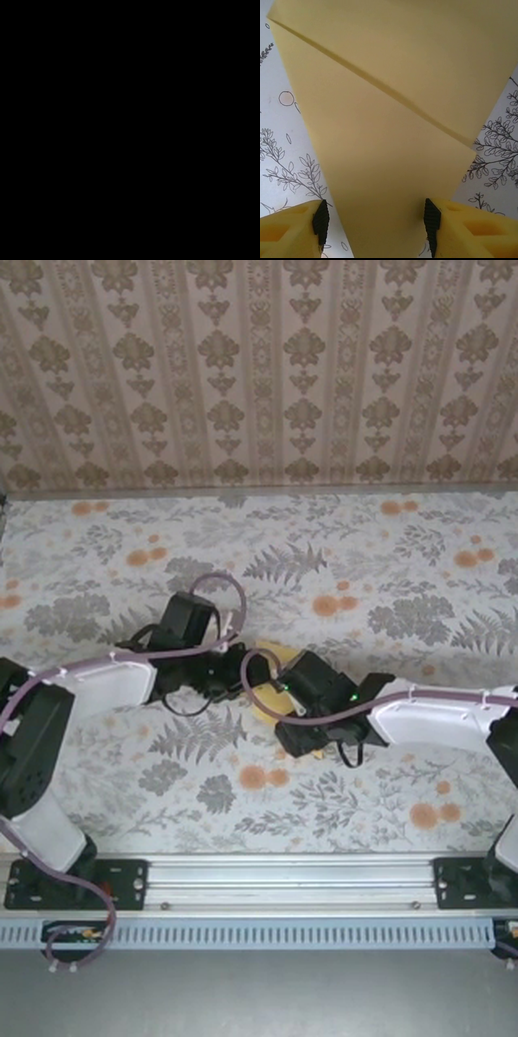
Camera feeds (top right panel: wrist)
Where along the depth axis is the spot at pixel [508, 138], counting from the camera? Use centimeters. 10.8 cm.
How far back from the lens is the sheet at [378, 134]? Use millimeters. 107 mm.
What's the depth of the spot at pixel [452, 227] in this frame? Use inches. 2.6 in.
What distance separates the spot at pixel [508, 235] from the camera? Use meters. 0.063 m.
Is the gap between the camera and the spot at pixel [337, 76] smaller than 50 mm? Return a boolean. False
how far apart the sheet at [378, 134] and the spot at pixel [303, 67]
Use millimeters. 53 mm.
